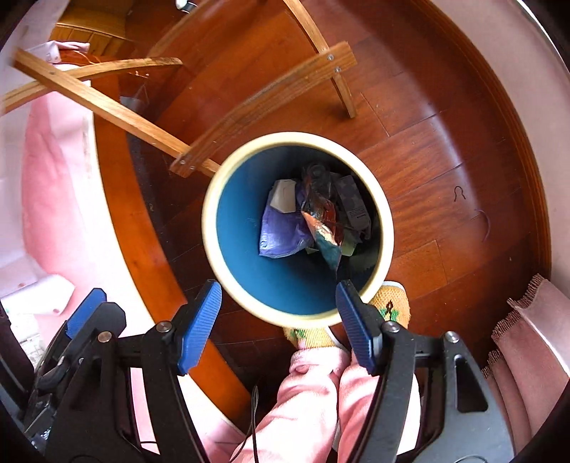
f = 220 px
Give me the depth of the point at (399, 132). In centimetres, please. Roughly 41.4 centimetres.
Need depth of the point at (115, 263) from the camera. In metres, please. Roughly 0.379 metres.
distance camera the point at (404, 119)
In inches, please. Roughly 15.8 inches.
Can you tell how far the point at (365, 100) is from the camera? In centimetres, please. Roughly 42.9 centimetres.
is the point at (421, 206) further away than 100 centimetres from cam No.
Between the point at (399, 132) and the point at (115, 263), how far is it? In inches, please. Roughly 27.4 inches.
